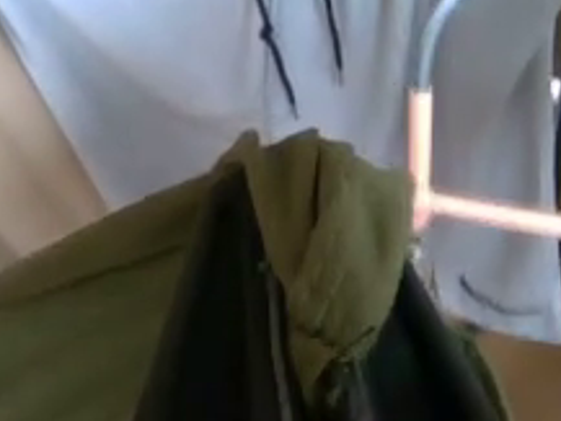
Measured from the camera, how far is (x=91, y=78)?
740 mm

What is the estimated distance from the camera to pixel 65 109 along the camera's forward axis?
763mm

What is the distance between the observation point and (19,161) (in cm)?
90.8

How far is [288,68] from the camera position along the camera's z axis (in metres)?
0.67

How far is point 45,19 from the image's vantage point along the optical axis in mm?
683

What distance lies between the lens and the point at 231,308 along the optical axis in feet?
0.32

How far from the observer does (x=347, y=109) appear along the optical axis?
0.71m

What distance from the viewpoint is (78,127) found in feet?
2.57

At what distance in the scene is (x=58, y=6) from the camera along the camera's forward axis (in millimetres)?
665
